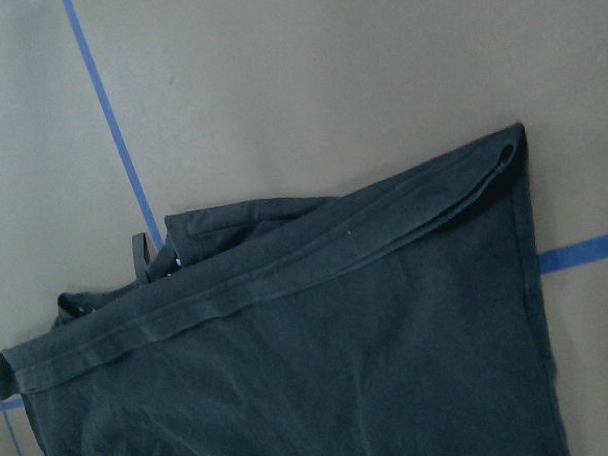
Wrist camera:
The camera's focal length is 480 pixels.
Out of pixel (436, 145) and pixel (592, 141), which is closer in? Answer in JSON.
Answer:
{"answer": "pixel (592, 141)"}
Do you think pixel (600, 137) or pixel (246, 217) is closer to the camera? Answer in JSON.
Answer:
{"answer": "pixel (600, 137)"}
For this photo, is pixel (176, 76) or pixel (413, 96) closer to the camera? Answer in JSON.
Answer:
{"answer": "pixel (413, 96)"}
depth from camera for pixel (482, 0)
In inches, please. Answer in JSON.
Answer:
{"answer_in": 8}
